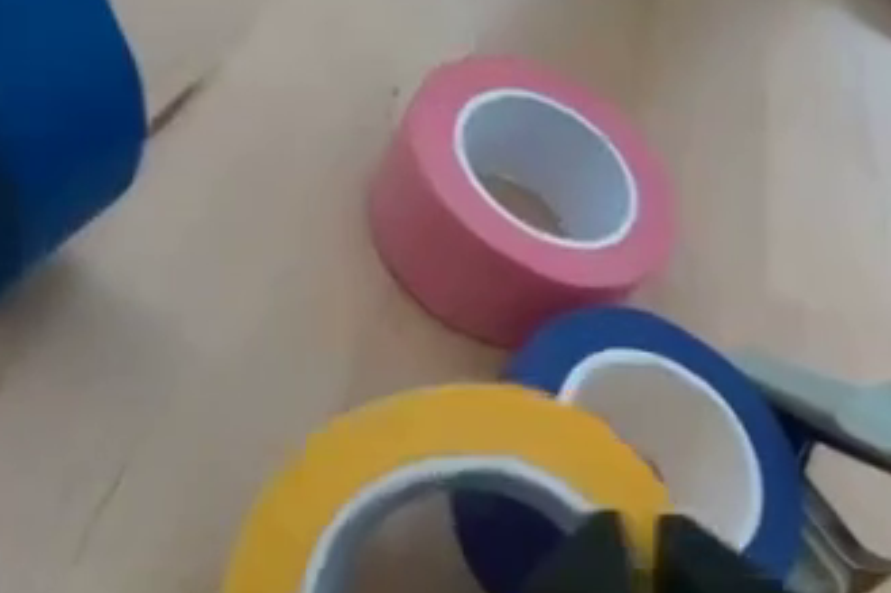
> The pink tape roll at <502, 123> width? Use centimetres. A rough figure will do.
It measures about 6 cm.
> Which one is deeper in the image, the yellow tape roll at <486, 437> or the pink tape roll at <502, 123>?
The pink tape roll is the farther one.
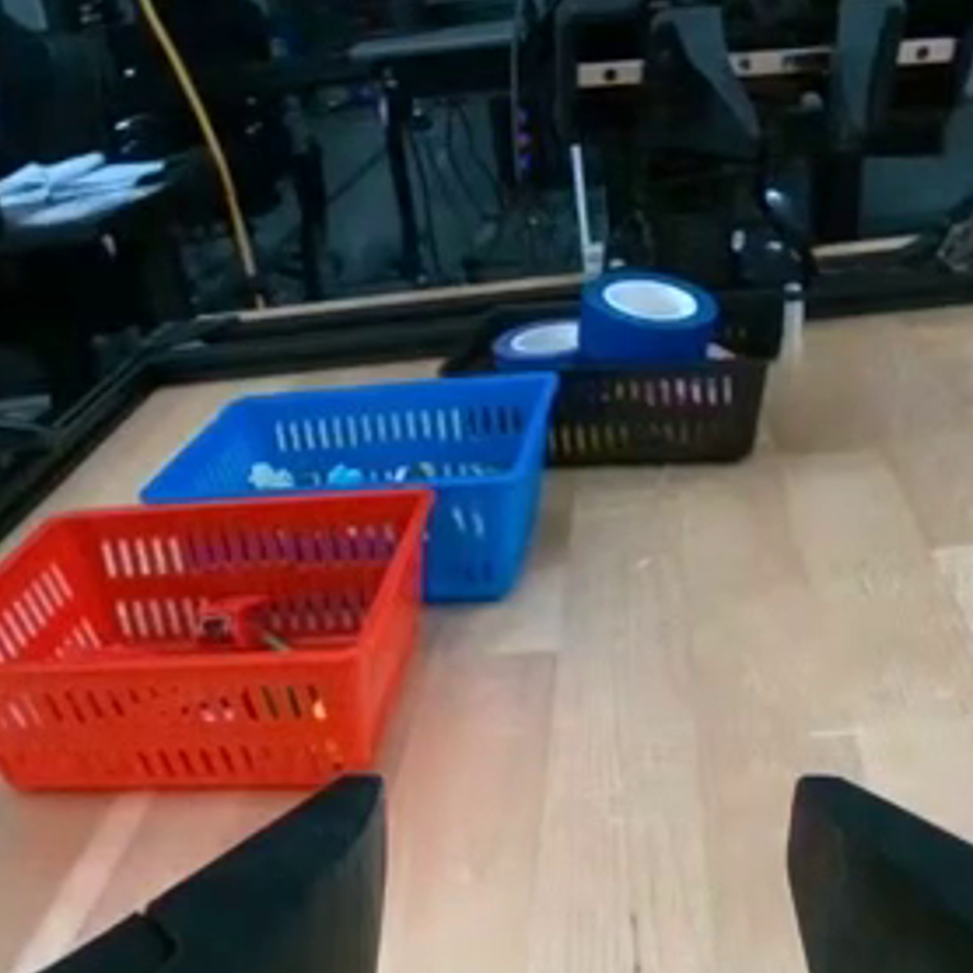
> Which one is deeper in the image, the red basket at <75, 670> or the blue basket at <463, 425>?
The blue basket is the farther one.
